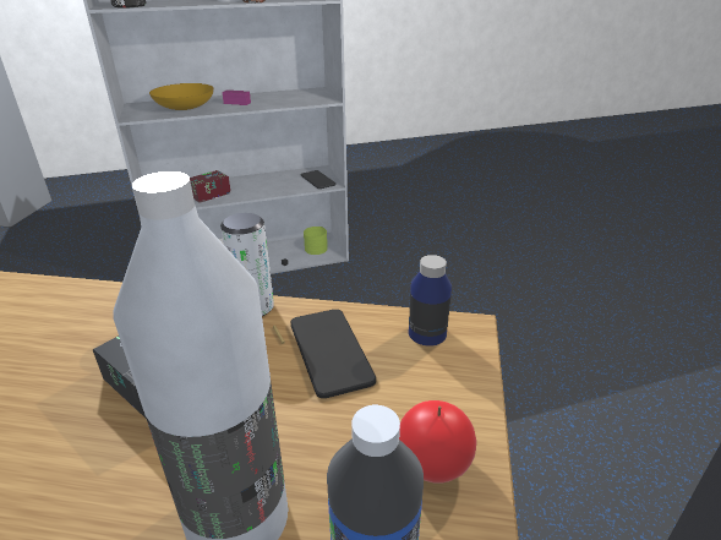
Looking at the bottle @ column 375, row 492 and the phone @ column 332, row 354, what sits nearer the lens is the bottle.
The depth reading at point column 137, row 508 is 45.5 cm.
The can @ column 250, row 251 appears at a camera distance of 62.8 cm.
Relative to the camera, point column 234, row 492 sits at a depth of 36.6 cm.
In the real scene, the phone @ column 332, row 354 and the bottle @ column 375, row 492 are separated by 29.7 cm, point to point.
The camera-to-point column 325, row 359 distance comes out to 60.5 cm.
